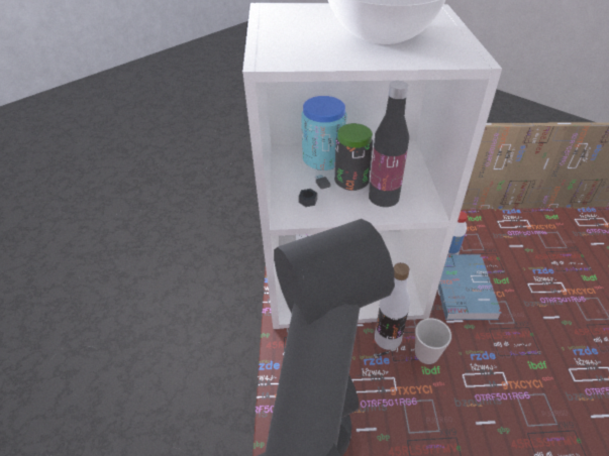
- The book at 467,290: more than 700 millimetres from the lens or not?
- yes
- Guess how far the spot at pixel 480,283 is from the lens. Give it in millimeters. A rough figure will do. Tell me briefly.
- Around 1045 millimetres.
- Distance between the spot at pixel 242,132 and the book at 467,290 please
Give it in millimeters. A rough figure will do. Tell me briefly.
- ~2116 millimetres
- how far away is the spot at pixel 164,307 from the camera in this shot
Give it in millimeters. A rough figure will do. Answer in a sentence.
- I'd estimate 1895 millimetres.
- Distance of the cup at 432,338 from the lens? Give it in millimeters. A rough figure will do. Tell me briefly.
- Roughly 946 millimetres.
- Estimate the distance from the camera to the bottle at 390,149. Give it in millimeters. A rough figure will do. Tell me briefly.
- 743 millimetres.
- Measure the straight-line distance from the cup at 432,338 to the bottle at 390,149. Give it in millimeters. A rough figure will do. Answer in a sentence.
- It's about 442 millimetres.
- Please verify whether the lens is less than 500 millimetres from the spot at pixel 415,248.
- no
